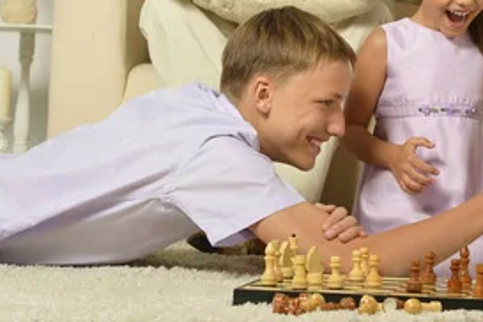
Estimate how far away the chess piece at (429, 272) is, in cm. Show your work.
Opposite edges: (427, 253), (430, 292)
Real size ~ 4.7 cm
Size in pixels = sqrt((430 - 427)**2 + (292 - 253)**2) = 39 px
Focal length ~ 1480 px
Distance = focal length * real size / size in pixels = 1480 * 4.7 / 39 = 178.4 cm
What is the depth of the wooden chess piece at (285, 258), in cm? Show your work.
Opposite edges: (286, 240), (285, 279)
Real size ~ 4.8 cm
Size in pixels = sqrt((286 - 285)**2 + (279 - 240)**2) = 39 px
Distance = focal length * real size / size in pixels = 1480 * 4.8 / 39 = 182.2 cm
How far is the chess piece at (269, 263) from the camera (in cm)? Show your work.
Opposite edges: (272, 242), (269, 285)
Real size ~ 5.3 cm
Size in pixels = sqrt((272 - 269)**2 + (285 - 242)**2) = 43 px
Distance = focal length * real size / size in pixels = 1480 * 5.3 / 43 = 182.4 cm
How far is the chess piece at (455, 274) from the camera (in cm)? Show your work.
Opposite edges: (454, 258), (454, 294)
Real size ~ 4.3 cm
Size in pixels = 294 - 258 = 36 px
Distance = focal length * real size / size in pixels = 1480 * 4.3 / 36 = 176.8 cm
